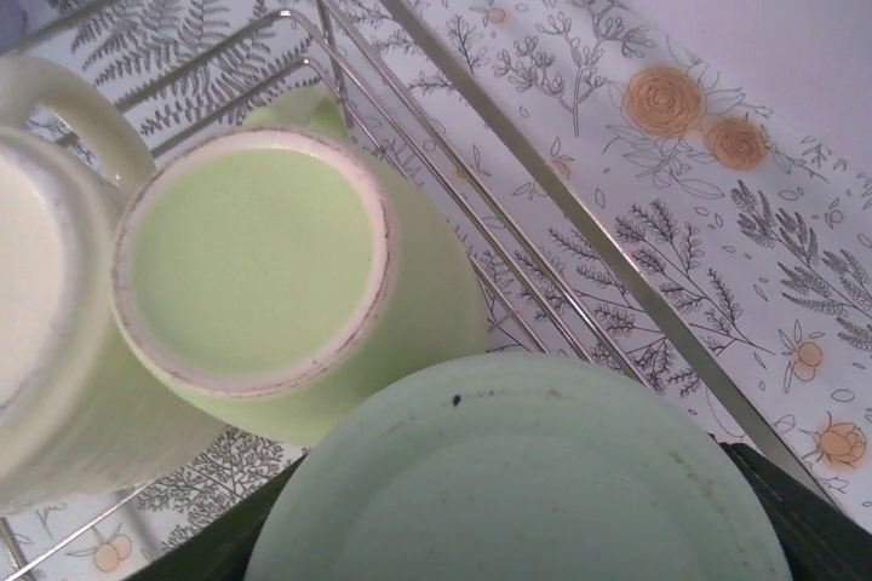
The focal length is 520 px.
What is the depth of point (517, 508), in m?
0.07
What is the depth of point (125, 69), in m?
0.26
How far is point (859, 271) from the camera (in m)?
0.23
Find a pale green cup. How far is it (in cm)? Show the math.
Pixel: (297, 293)
Endpoints: (142, 360), (426, 198)
Size in the image = √((426 − 142)² + (360 − 198)²) = 327 px
True size ≈ 6.4 cm
Depth = focal length × true size / size in the image = 520 × 6.4 / 327 = 10.2 cm
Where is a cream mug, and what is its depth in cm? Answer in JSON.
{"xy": [101, 430], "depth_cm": 12.5}
